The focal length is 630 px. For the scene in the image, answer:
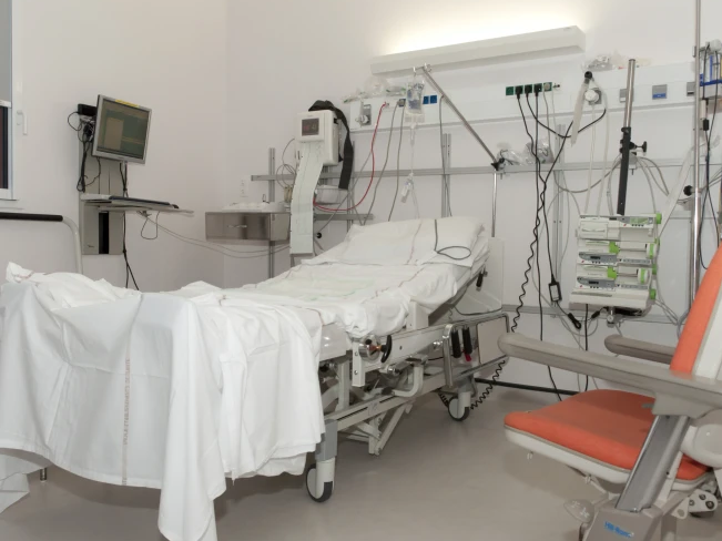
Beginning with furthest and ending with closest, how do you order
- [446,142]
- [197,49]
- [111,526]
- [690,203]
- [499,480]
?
[197,49] → [446,142] → [690,203] → [499,480] → [111,526]

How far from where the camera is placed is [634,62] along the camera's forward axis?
135 inches

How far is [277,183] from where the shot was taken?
5.21 m

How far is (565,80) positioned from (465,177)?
896mm

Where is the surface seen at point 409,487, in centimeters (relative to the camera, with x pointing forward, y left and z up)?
(260, -20, -89)

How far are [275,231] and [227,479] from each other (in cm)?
220

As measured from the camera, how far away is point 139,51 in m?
4.68

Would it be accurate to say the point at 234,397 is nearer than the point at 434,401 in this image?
Yes

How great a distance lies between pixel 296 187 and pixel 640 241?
238 centimetres

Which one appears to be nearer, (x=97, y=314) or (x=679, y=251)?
(x=97, y=314)

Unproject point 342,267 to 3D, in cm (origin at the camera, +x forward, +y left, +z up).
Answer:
(339, 10, 1)

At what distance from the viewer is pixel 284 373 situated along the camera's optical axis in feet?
6.55

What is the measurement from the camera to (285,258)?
5175mm

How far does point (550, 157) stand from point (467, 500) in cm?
234

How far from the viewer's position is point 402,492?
8.33 feet

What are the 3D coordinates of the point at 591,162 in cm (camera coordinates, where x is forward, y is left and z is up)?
(376, -139, 65)

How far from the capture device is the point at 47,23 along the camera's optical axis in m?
4.05

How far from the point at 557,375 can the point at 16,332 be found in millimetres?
3118

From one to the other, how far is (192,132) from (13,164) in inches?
60.5

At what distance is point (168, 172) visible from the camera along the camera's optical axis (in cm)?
494

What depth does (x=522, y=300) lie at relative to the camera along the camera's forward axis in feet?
13.6

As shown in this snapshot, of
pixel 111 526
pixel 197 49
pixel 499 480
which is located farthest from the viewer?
pixel 197 49
